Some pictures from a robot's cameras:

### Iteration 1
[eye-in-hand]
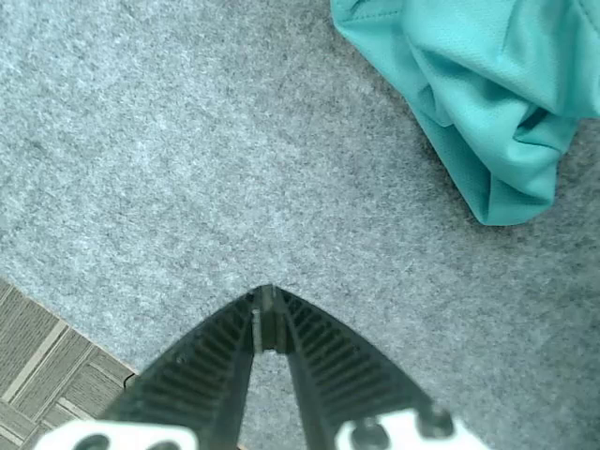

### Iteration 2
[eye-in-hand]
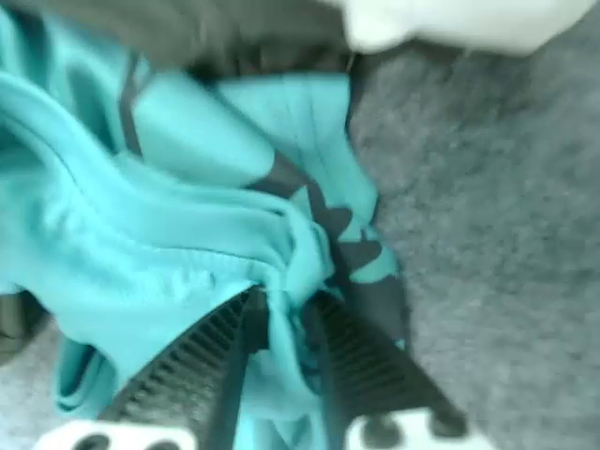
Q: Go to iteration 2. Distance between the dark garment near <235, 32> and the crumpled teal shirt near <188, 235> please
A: 2.1 inches
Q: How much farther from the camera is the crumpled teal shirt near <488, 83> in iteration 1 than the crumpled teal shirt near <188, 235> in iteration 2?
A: 1.9 inches
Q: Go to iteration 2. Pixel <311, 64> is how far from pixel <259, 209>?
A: 1.7 inches
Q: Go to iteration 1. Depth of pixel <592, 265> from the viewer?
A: 8.4 inches
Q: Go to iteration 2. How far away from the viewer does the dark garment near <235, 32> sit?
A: 4.0 inches
